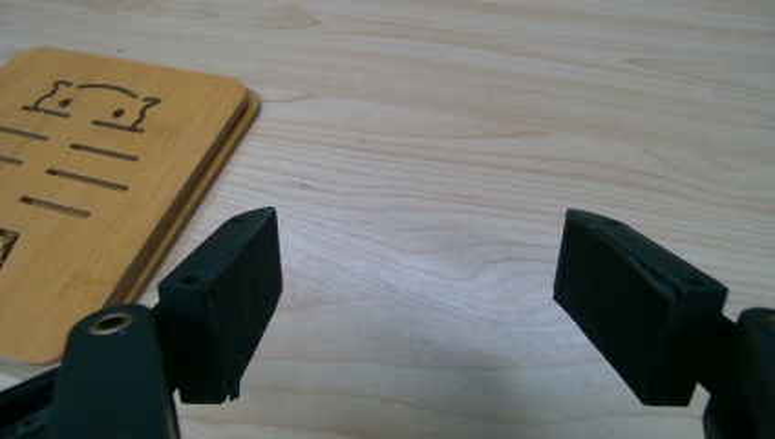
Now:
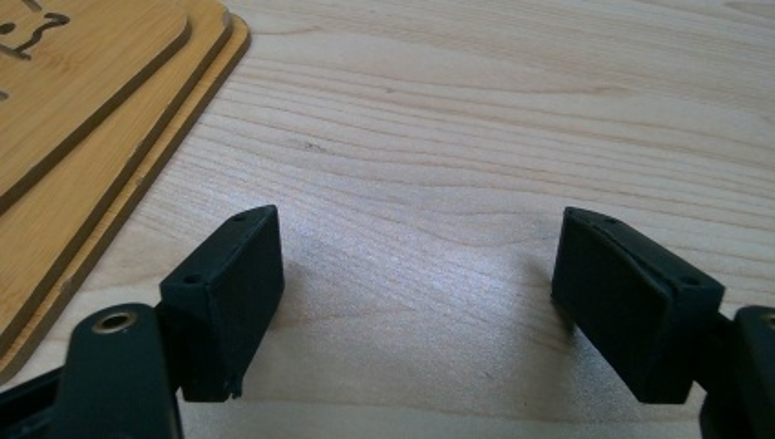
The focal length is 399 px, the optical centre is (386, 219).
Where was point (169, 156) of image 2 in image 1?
[203, 197]
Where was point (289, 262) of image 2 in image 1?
[287, 266]
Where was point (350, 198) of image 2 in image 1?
[331, 222]
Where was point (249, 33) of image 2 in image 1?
[259, 103]
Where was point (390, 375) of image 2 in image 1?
[355, 342]
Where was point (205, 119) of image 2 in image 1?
[228, 169]
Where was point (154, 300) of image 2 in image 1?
hidden
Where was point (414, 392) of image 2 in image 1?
[371, 352]
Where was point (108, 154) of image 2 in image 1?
[163, 197]
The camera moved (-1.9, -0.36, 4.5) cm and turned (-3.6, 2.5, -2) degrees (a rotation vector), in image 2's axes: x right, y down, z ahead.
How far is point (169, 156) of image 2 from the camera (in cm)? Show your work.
Same point in image 1: (203, 197)
Lens distortion: small
Without the rotation = (203, 197) rotated by (3.6, -2.5, 2) degrees = (182, 164)
Disparity in x = 182 - 169 = 13 px
Pixels from centre = 182 - 386 = -204 px
Depth = (focal length * move right - pixels from centre * move ahead) / disparity = (399 * (-1.9) - (-204) * 4.5) / 13 = (-758.1 - (-918)) / 13 = 159.9 / 13 = 12.3 cm
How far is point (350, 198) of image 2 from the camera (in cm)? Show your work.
Same point in image 1: (331, 222)
Lens distortion: small
Without the rotation = (331, 222) rotated by (3.6, -2.5, 2) degrees = (313, 195)
Disparity in x = 313 - 350 = -37 px
Pixels from centre = 313 - 386 = -73 px
Depth = (focal length * move right - pixels from centre * move ahead) / disparity = (399 * (-1.9) - (-73) * 4.5) / (-37) = (-758.1 - (-328.5)) / (-37) = -429.6 / (-37) = 11.6 cm
